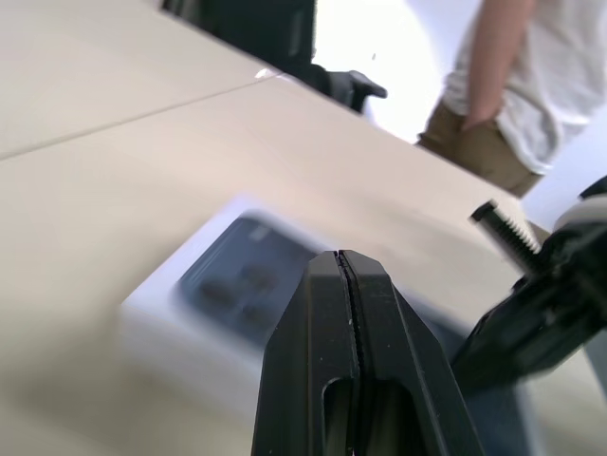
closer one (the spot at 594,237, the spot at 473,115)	the spot at 594,237
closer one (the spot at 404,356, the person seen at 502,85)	the spot at 404,356
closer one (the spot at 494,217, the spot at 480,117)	the spot at 494,217
